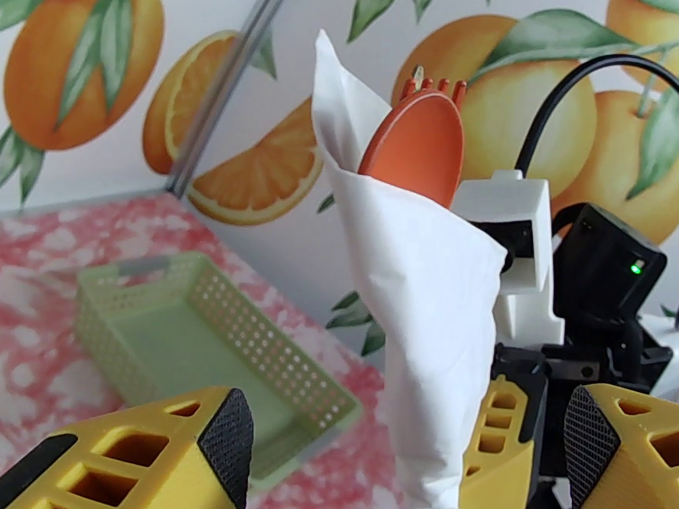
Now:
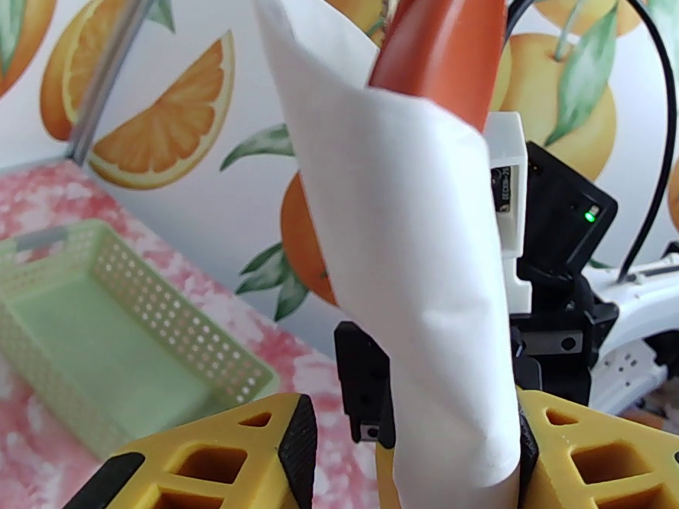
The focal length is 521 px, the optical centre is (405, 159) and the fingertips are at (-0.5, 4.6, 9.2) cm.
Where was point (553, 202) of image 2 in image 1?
[603, 255]
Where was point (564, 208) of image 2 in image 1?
[613, 261]
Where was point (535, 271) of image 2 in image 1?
[586, 315]
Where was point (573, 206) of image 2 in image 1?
[620, 259]
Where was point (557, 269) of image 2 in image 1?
[609, 314]
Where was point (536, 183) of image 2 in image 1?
[589, 240]
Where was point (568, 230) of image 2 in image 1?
[618, 280]
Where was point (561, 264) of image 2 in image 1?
[613, 310]
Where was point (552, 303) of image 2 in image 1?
[598, 341]
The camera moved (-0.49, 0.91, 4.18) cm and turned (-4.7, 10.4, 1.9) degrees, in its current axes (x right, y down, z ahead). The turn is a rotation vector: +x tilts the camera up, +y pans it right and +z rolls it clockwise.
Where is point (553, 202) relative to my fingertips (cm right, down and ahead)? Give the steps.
In image 1: (603, 255)
Lens distortion: too large to triangulate
Estimated depth ≈ 24.6 cm
Right of the camera ≈ 7.3 cm
Down from the camera ≈ 2.1 cm
From the fingertips = (right, down, depth) - fingertips = (7.3, 2.1, 24.6) - (-0.5, 4.6, 9.2) = (7.8, -2.5, 15.4) cm
Would the fingertips close on that exact spot? no
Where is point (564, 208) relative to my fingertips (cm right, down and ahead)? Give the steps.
In image 1: (613, 261)
Lens distortion: too large to triangulate
Estimated depth ≈ 24.6 cm
Right of the camera ≈ 7.8 cm
Down from the camera ≈ 2.4 cm
From the fingertips = (right, down, depth) - fingertips = (7.8, 2.4, 24.6) - (-0.5, 4.6, 9.2) = (8.3, -2.2, 15.4) cm
Would the fingertips close on that exact spot? no
